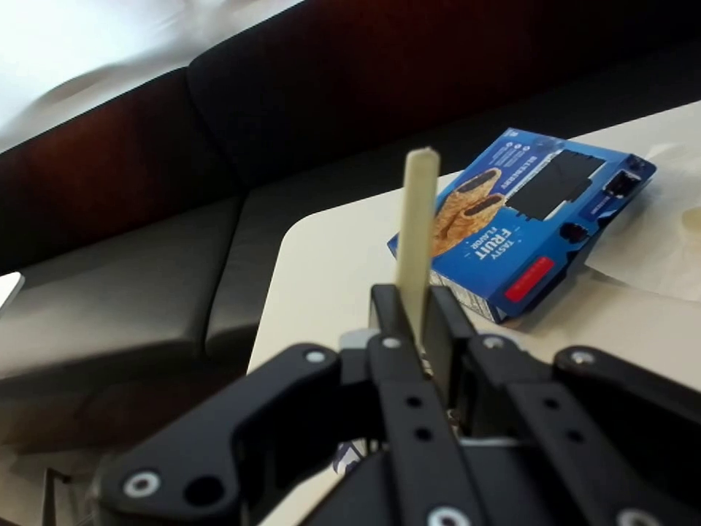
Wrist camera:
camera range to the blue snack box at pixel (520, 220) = 51 cm
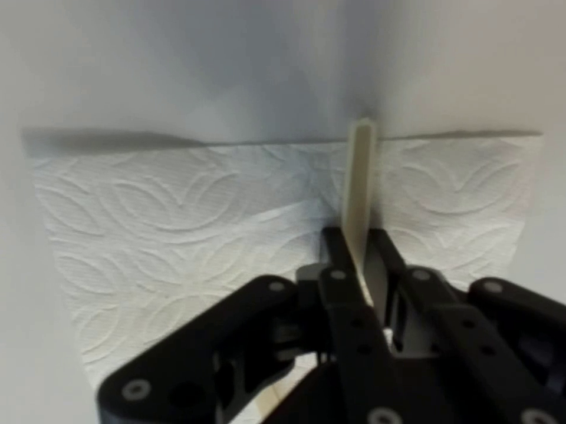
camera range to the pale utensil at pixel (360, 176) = 16 cm
